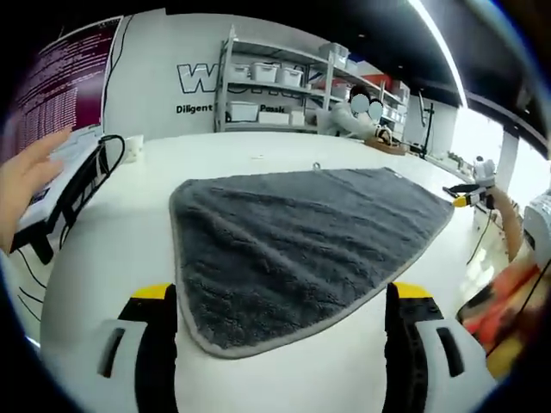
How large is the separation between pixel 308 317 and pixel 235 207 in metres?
0.187

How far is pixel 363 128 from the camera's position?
1.406 meters

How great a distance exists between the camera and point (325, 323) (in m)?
0.130

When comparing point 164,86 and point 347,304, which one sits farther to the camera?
point 164,86

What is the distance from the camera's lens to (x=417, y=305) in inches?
2.54

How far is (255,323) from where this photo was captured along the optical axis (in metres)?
0.124

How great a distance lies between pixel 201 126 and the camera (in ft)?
7.619

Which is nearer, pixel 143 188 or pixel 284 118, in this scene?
pixel 143 188

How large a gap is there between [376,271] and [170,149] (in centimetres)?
74.2

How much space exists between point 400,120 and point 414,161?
12.687 feet

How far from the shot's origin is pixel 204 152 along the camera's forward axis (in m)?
0.563

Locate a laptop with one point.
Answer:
(60,185)

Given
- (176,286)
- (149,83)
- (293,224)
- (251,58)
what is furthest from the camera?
(251,58)

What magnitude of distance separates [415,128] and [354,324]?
6582mm

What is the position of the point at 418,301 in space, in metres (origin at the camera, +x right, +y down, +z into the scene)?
(0.078, 0.053, 0.068)

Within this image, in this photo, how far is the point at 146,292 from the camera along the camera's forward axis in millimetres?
77

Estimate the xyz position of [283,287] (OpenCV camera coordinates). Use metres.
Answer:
(0.004, 0.077, 0.158)

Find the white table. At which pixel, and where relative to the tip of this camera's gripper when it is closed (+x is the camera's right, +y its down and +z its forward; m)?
[258,159], offset (-0.058, -0.187, 0.399)

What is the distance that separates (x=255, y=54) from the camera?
79.82 inches
